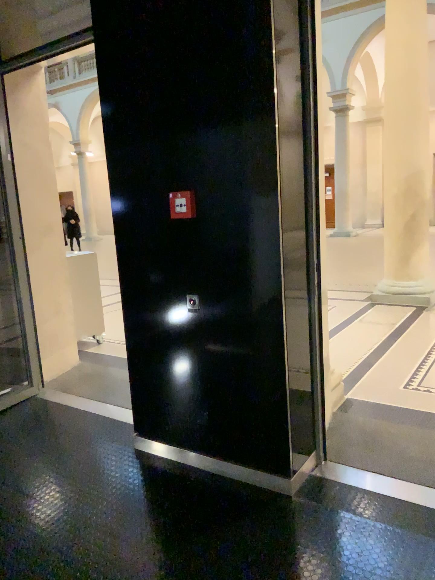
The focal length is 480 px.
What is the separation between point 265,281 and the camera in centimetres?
230

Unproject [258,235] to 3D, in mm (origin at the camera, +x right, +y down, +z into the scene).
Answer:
(195, -224, 2256)

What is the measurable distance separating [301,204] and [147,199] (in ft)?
2.67

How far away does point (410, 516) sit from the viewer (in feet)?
7.20

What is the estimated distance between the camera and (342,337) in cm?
482

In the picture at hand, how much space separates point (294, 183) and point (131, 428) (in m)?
1.89

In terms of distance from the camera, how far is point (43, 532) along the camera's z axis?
7.60 ft

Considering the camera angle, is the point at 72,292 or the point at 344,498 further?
the point at 72,292

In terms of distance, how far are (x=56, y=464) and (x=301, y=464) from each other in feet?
4.74

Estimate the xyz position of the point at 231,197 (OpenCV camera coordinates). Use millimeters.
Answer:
(69, -412, 2303)

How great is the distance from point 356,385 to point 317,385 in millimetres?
958

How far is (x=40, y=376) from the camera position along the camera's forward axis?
13.6ft

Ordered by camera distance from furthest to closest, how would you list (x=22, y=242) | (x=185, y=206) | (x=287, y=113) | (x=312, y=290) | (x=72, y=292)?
(x=72, y=292), (x=22, y=242), (x=312, y=290), (x=185, y=206), (x=287, y=113)

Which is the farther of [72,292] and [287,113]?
[72,292]

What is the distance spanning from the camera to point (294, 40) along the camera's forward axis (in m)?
2.27

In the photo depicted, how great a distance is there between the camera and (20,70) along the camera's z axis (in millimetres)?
3668

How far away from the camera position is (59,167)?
4414mm

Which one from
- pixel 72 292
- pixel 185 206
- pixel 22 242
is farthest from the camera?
pixel 72 292

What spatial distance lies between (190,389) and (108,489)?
2.22ft

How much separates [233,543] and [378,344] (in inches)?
114

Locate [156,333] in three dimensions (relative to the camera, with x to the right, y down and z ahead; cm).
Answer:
(-34, 28, 273)

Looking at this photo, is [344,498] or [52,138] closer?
[344,498]

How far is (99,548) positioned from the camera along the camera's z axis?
2180mm
